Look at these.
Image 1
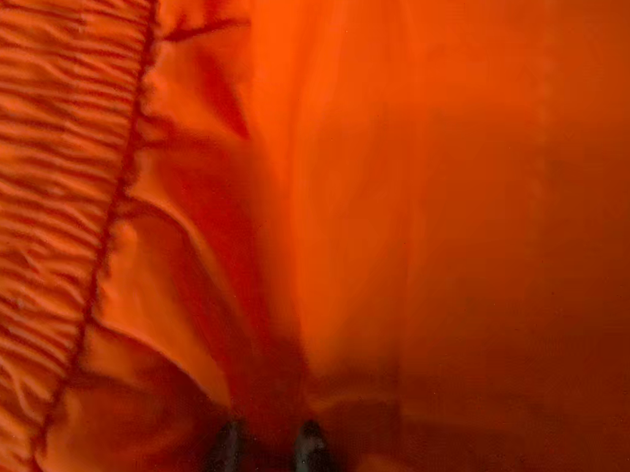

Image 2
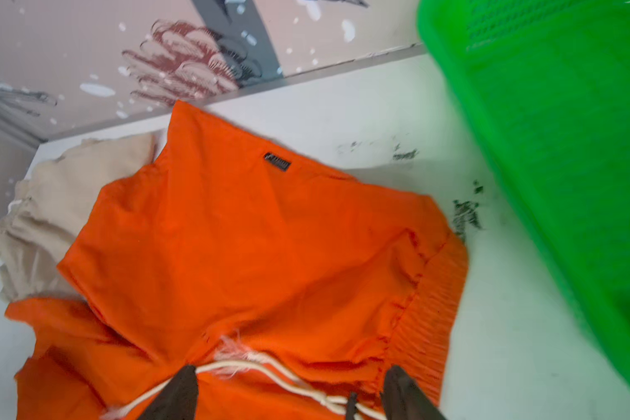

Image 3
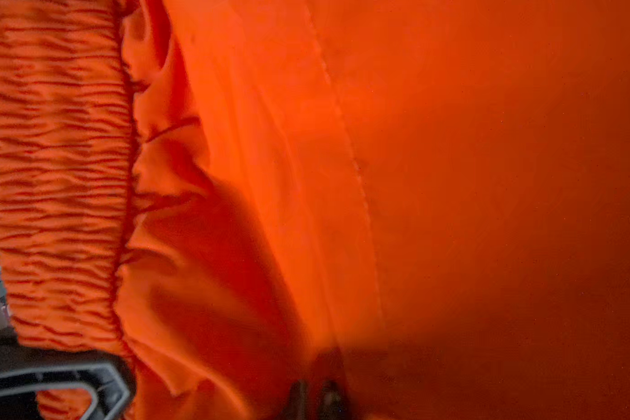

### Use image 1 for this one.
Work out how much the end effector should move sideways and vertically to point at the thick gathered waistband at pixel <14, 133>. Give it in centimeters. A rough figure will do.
5 left and 6 up

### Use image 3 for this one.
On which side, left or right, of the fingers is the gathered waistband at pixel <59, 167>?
left

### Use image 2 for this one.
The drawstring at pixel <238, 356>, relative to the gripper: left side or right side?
left

